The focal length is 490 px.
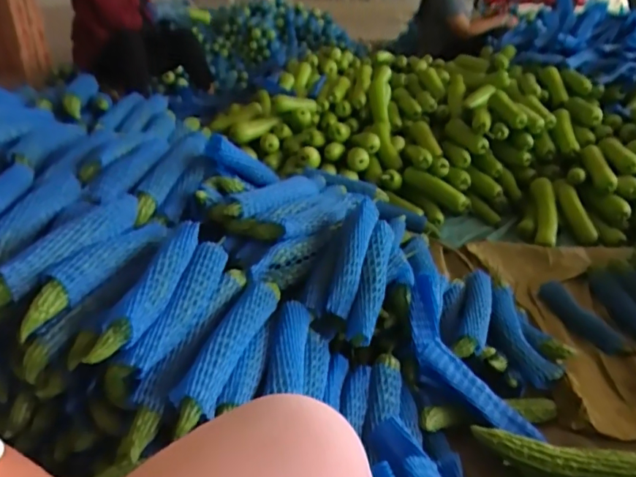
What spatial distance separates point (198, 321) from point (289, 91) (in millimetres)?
1204

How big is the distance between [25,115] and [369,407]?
2.928 feet

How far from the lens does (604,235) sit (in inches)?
52.29

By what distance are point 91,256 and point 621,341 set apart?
3.299 feet

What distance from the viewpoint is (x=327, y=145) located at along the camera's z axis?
1567mm

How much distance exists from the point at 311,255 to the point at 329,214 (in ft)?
0.372

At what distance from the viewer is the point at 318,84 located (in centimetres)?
190.0

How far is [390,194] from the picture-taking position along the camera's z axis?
1498 millimetres

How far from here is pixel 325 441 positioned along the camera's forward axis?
34.7 centimetres

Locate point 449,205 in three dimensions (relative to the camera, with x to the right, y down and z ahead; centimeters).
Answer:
(38.6, -9.6, 143.1)

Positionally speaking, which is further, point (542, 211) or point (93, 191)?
point (542, 211)

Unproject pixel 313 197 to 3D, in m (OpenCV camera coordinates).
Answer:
(-0.008, -0.079, 0.948)

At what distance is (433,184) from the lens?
1.416 meters

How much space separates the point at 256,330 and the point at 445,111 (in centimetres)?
131.2

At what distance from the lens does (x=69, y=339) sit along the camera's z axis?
620 mm

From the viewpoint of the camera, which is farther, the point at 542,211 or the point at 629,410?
the point at 542,211

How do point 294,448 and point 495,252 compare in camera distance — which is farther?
point 495,252

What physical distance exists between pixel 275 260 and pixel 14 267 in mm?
373

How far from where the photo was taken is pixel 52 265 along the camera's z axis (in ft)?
2.083

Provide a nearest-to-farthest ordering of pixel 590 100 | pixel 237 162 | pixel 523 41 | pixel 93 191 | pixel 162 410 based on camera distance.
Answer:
pixel 162 410
pixel 93 191
pixel 237 162
pixel 590 100
pixel 523 41

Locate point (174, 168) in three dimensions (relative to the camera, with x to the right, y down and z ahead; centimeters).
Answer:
(-28.4, -13.8, 96.3)

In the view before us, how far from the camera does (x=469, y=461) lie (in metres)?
0.760

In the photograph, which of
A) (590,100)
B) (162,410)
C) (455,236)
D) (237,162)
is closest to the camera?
(162,410)
